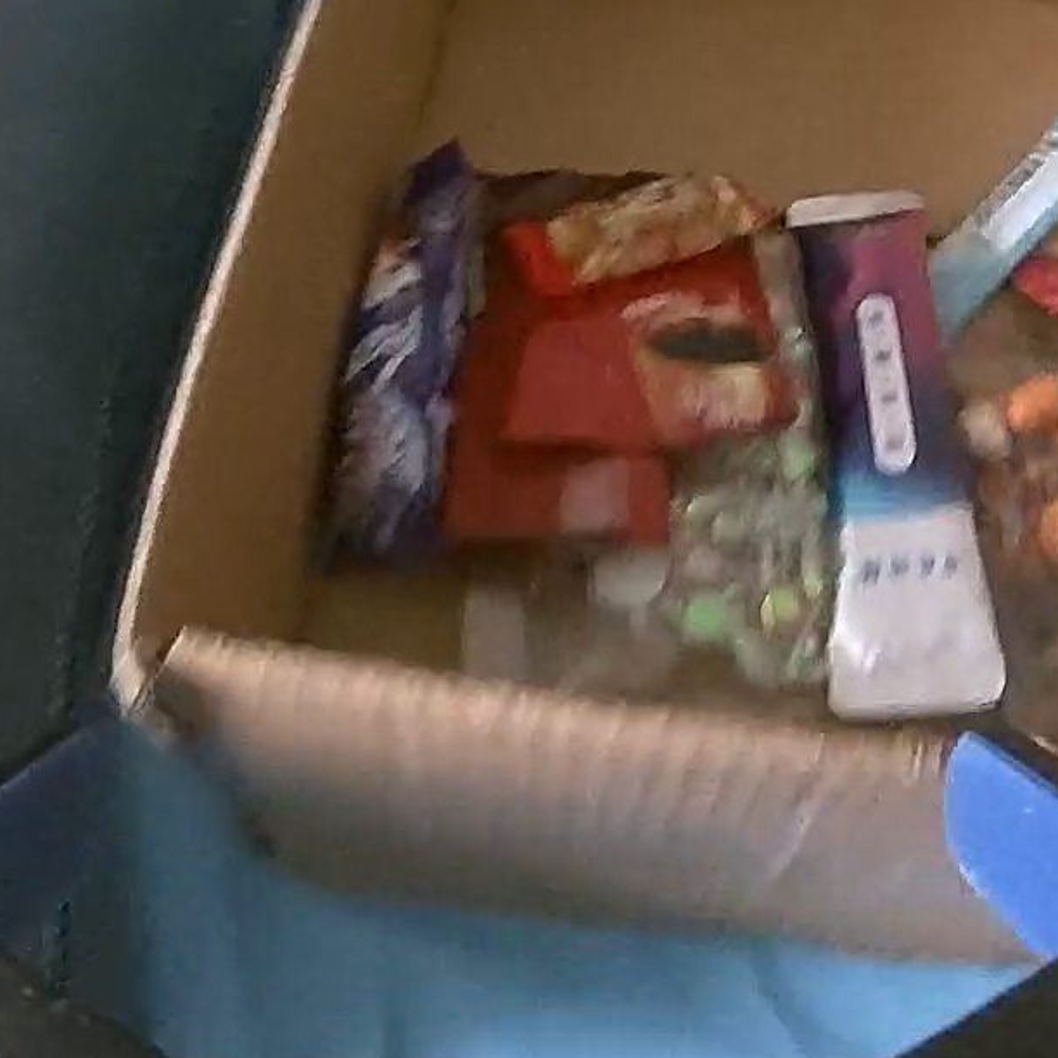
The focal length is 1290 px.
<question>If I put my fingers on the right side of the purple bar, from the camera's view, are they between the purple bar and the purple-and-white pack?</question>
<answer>Yes.</answer>
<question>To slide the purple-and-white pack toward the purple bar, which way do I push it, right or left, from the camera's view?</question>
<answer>Left.</answer>
